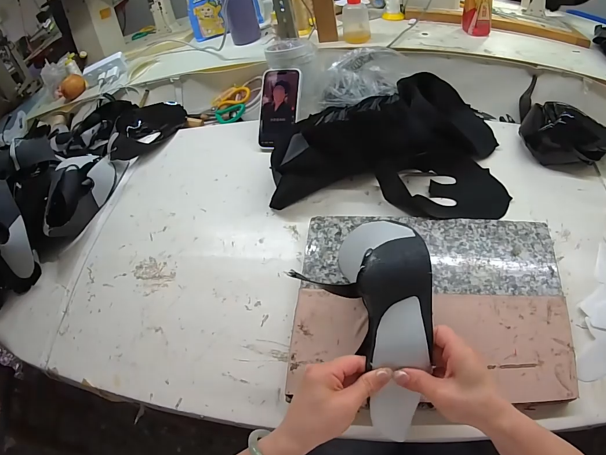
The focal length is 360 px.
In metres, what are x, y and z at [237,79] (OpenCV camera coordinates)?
(-0.171, -0.370, 0.836)

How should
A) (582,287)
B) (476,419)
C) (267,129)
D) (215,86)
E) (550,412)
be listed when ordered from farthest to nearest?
(215,86) → (267,129) → (582,287) → (550,412) → (476,419)

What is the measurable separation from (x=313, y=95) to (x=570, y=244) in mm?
572

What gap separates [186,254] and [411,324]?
0.408 metres

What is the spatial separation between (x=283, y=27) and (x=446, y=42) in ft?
1.211

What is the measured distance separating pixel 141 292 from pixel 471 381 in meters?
0.524

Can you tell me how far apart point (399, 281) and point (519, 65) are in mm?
664

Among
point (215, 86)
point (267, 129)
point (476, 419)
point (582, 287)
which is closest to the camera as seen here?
point (476, 419)

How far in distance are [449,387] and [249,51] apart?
2.877 feet

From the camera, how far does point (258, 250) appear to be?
0.568 metres

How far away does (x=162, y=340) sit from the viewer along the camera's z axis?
0.507 metres

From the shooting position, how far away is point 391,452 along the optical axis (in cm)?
42.7

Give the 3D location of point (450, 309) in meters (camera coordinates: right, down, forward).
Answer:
(0.190, 0.104, 0.426)

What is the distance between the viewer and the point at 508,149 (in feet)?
1.979

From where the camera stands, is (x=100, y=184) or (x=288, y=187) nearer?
(x=288, y=187)

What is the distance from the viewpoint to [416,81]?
615 millimetres

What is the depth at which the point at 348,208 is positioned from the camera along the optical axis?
1.895ft

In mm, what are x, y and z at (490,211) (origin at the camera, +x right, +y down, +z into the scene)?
(299, -31, 522)

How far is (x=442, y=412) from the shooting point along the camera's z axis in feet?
0.909

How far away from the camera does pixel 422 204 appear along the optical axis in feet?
1.794

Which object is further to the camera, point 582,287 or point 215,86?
point 215,86

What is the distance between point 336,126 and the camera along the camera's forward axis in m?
0.558

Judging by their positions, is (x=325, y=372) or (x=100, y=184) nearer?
(x=325, y=372)
